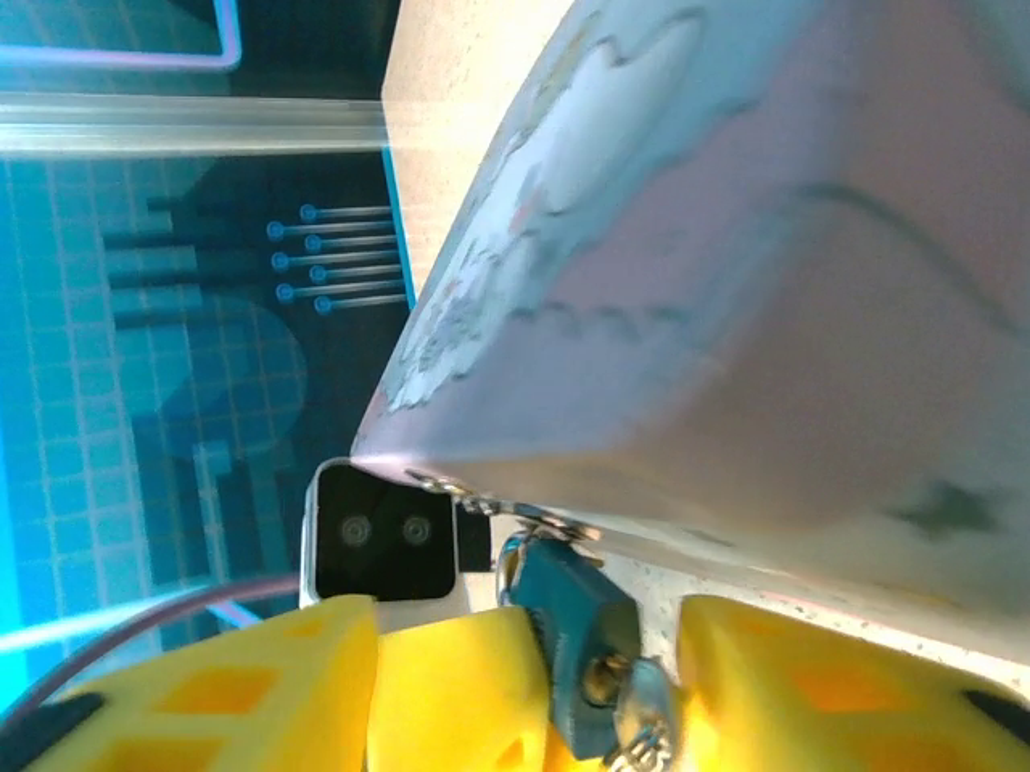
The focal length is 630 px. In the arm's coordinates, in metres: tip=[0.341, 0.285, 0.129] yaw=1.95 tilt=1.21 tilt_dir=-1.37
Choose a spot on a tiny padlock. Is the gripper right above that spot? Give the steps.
Tiny padlock: at (572, 637)
Where the gripper would land: (549, 620)
Error right in the picture ~ 0.004 m
Error up in the picture ~ 0.000 m
Picture right, in the arm's axes = (cos(yaw), sin(yaw)) = (cos(1.95), sin(1.95)) = (-0.370, 0.929)
Picture up, in the arm's axes = (-sin(yaw), cos(yaw)) = (-0.929, -0.370)
Move = error right * picture right + error up * picture up = 0.004 * (-0.370, 0.929) + 0.000 * (-0.929, -0.370) = (-0.001, 0.004) m
New position = tip + move = (0.341, 0.285) + (-0.001, 0.004) = (0.340, 0.289) m
Distance to move = sqrt((-0.001)**2 + 0.004**2) = 0.004 m
Lined up (within 0.02 m)? 0.004 < 0.02, so yes
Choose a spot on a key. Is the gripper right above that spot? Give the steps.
Key: at (647, 721)
Where the gripper would land: (549, 620)
Error right in the picture ~ 0.017 m
Error up in the picture ~ -0.005 m
Picture right, in the arm's axes = (cos(yaw), sin(yaw)) = (cos(1.95), sin(1.95)) = (-0.370, 0.929)
Picture up, in the arm's axes = (-sin(yaw), cos(yaw)) = (-0.929, -0.370)
Move = error right * picture right + error up * picture up = 0.017 * (-0.370, 0.929) + (-0.005) * (-0.929, -0.370) = (-0.002, 0.018) m
New position = tip + move = (0.341, 0.285) + (-0.002, 0.018) = (0.339, 0.303) m
Distance to move = sqrt((-0.002)**2 + 0.018**2) = 0.018 m
Lined up (within 0.02 m)? 0.018 < 0.02, so yes
